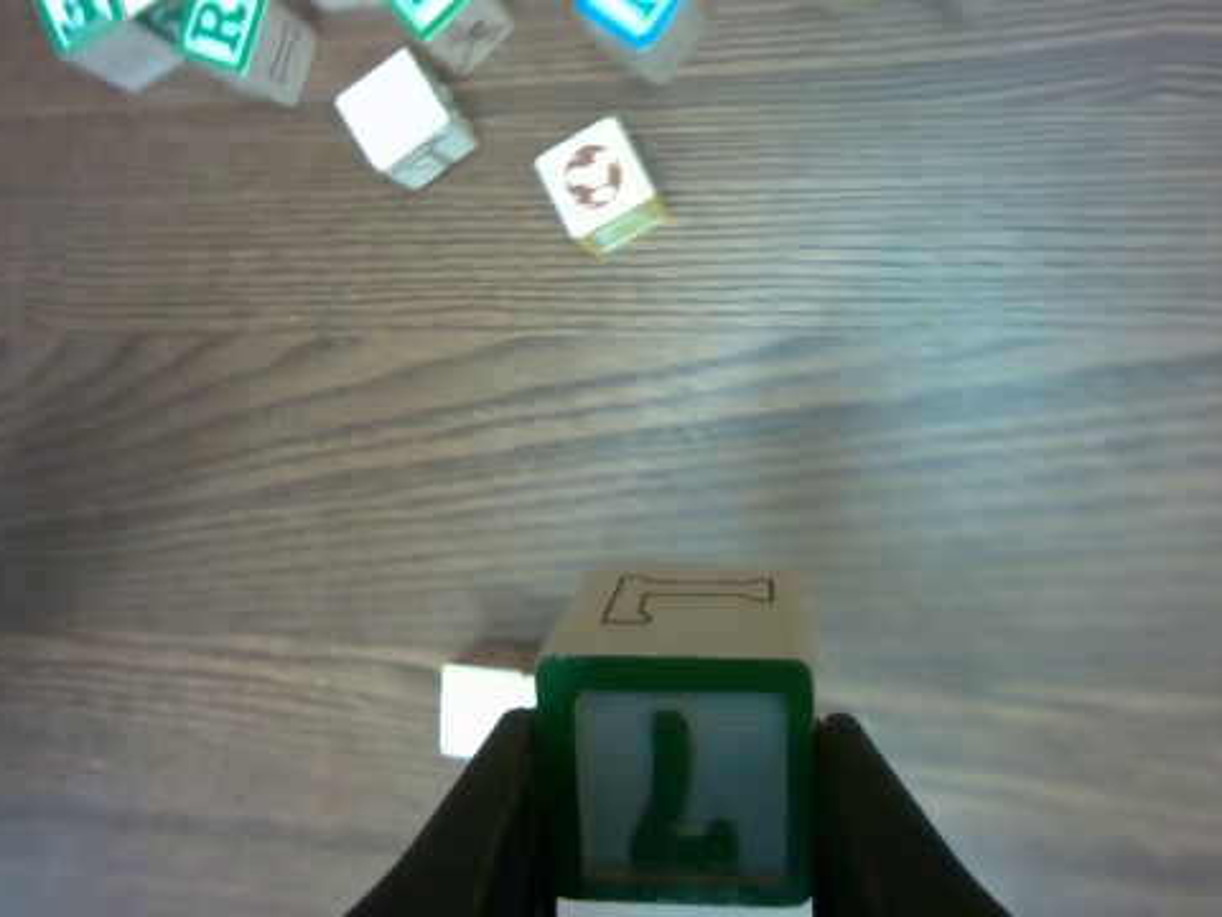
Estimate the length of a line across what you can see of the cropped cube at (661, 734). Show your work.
Actual size ≈ 2.7 cm
Opposite edges: (541, 731), (811, 738)
Size in pixels = √((811 − 541)² + (738 − 731)²) = 270 px
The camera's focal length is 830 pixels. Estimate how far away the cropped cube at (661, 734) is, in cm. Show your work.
Depth = focal length × actual size / size in pixels = 830 × 2.7 / 270 = 8.3 cm
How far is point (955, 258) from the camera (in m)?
0.284
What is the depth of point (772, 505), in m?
0.294
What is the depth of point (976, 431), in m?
0.284
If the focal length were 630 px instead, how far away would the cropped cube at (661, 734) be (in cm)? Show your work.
Depth = focal length × actual size / size in pixels = 630 × 2.7 / 270 = 6.3 cm
